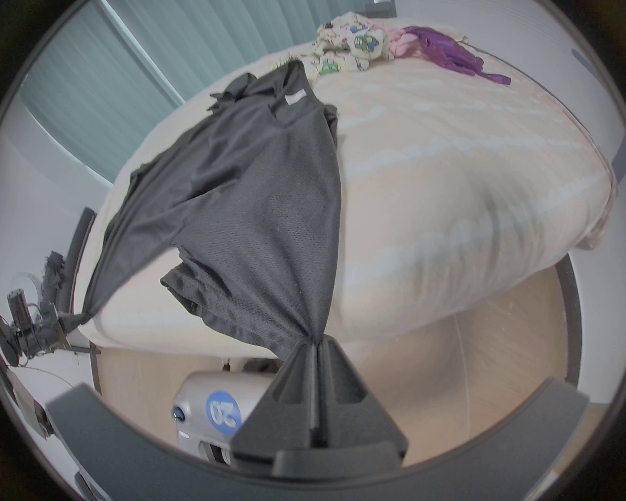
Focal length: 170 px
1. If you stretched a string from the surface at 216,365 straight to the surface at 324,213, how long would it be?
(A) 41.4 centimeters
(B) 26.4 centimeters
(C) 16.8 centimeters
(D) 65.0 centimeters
(D)
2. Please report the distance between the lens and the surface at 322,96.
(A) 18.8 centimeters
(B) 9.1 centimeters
(A)
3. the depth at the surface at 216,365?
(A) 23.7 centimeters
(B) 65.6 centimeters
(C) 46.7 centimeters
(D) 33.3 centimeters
(C)
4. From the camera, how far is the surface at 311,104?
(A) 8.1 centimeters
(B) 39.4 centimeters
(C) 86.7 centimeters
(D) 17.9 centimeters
(D)
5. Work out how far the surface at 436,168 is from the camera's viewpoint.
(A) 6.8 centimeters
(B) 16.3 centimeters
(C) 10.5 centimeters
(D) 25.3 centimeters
(C)
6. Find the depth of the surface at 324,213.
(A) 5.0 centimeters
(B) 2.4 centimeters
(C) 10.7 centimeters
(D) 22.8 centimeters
(C)
